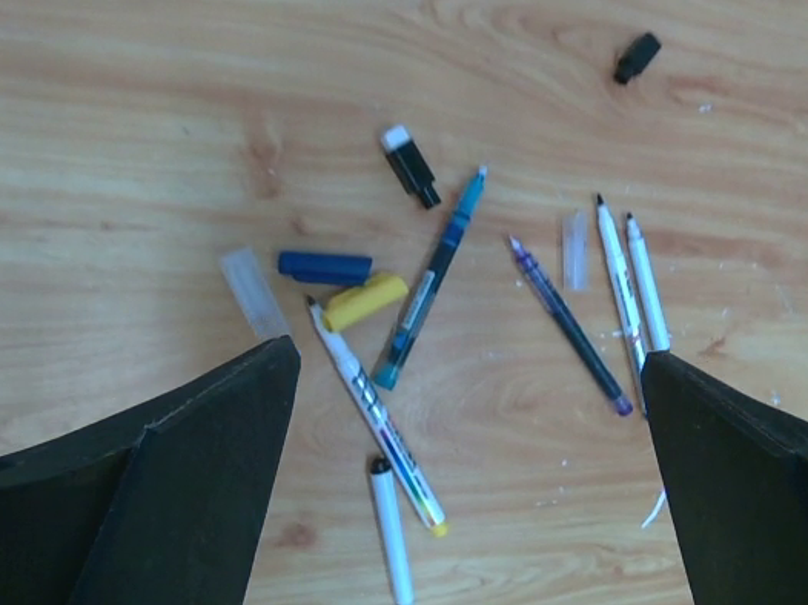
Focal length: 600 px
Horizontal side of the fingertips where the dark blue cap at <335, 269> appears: left
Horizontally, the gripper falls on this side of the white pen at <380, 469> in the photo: right
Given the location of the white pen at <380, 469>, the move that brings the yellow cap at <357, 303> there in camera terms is 0.9 cm right, 7.9 cm down and 1.1 cm forward.
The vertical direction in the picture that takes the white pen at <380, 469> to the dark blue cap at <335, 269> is up.
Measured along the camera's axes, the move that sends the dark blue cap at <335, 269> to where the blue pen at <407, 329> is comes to 3.1 cm right, 2.8 cm down and 1.6 cm forward.
